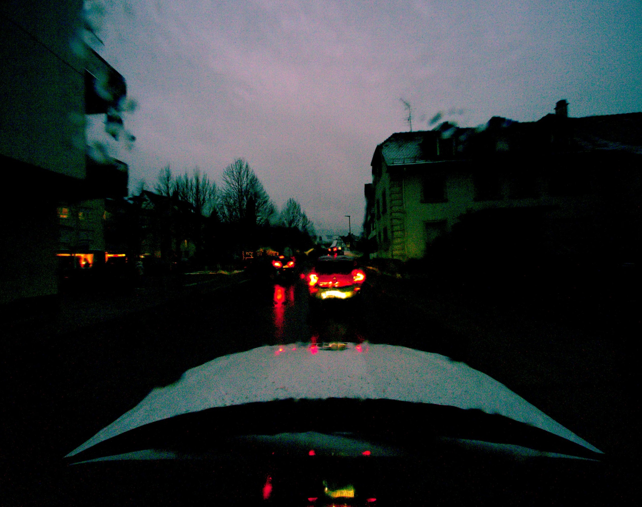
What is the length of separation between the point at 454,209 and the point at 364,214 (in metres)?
16.2

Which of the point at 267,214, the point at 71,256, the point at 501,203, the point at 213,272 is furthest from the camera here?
the point at 267,214

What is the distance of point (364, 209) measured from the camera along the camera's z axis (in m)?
29.6

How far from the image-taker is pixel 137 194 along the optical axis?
1011cm

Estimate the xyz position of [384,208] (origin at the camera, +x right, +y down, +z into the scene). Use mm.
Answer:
(4343, -3184, 17649)

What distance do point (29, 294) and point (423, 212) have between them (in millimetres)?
16132

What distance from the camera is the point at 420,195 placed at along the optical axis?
1441 cm

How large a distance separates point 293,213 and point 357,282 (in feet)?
135

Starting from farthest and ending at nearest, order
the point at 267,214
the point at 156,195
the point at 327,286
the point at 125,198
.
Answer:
the point at 267,214 > the point at 156,195 > the point at 125,198 > the point at 327,286

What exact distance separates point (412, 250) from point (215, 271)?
1513cm

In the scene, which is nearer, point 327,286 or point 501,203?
point 327,286

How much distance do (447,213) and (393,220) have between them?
317cm

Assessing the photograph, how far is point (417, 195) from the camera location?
14.4 meters

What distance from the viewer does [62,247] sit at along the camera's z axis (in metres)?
6.95

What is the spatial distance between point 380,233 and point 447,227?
6474mm

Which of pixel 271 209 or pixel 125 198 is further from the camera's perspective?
pixel 271 209

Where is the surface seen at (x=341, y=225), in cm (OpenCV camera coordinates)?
(42, -72, 648)

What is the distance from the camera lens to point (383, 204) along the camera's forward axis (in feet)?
58.0

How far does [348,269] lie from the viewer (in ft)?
21.4

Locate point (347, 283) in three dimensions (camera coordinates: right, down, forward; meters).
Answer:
(0.60, 0.83, 6.45)

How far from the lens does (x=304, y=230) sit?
4690cm

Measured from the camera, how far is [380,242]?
66.1 ft
